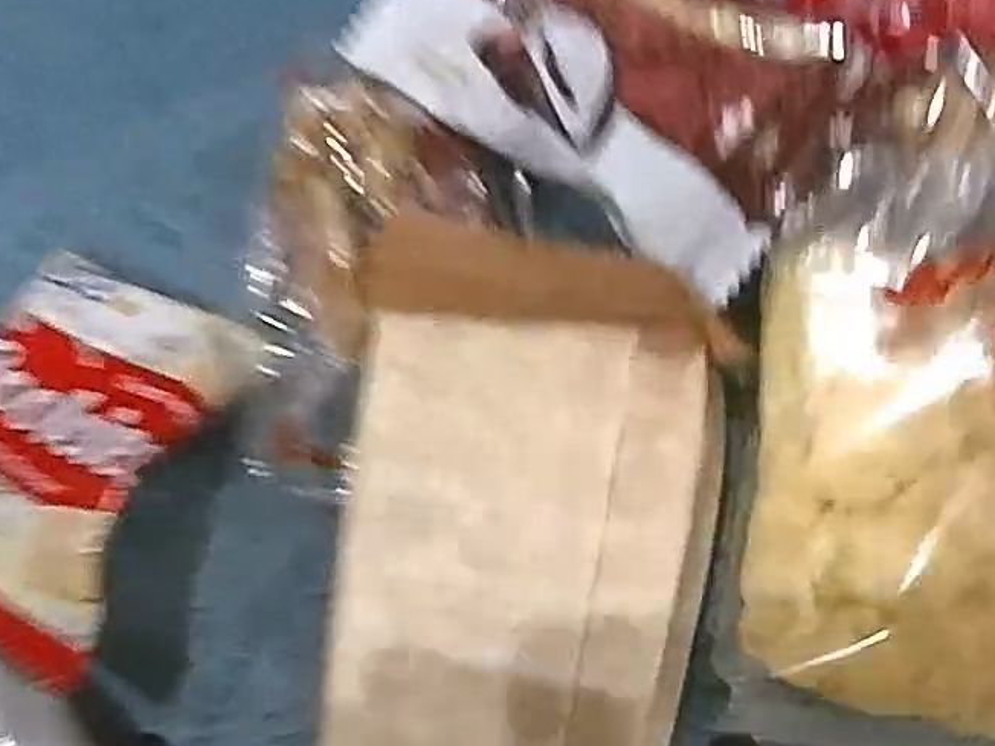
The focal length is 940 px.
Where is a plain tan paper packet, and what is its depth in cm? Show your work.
Position in the image: (511, 614)
Endpoints: (332, 587), (696, 628)
Size in the image = √((696 − 332)² + (628 − 587)²) = 366 px
True size ≈ 5.7 cm
Distance from the camera = focal length × true size / size in the image = 940 × 5.7 / 366 = 14.6 cm
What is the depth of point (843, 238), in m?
0.117
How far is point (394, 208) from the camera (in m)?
0.147
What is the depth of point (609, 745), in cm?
13.6
